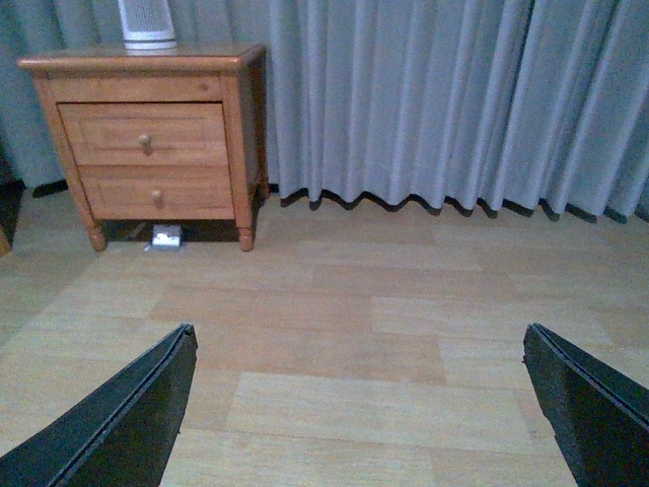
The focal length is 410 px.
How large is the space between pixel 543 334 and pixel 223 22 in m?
1.187

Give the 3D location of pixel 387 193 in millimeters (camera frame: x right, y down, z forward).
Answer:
(203, -178, 1305)

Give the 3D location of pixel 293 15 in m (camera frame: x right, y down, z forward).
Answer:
(-0.082, -0.610, 1.051)

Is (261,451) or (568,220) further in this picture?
(568,220)

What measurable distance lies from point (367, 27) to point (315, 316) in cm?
75.9

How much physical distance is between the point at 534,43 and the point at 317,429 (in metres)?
1.038

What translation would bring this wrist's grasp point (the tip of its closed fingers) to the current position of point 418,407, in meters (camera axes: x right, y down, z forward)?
(0.159, 0.261, 0.616)

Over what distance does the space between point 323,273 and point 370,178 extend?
15.92 inches

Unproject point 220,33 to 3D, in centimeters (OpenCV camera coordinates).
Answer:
(-27.9, -57.4, 107.2)

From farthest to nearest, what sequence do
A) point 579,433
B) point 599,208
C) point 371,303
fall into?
point 599,208 → point 371,303 → point 579,433

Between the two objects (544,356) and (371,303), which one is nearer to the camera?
(544,356)

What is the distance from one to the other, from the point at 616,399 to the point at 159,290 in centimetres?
102.7

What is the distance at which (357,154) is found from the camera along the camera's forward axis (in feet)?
4.083

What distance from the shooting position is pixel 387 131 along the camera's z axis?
1216 millimetres

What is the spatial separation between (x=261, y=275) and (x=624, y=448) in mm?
1001

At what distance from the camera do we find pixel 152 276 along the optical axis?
3.404 feet

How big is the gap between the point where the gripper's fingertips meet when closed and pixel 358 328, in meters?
0.807

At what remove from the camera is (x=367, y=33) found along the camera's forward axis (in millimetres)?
1064

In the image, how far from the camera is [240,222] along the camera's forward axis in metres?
1.058

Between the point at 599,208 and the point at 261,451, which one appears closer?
the point at 261,451

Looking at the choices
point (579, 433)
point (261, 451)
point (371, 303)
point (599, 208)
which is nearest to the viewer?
point (579, 433)

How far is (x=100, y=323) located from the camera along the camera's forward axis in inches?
35.11

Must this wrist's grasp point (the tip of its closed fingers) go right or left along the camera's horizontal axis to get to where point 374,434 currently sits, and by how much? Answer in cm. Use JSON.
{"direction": "right", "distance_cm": 7.5}

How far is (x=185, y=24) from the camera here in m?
1.059

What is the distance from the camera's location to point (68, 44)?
3.577 ft

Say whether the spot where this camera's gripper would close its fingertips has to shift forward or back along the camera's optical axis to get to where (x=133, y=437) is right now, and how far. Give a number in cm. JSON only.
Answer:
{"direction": "back", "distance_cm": 2.7}

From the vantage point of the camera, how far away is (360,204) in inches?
55.23
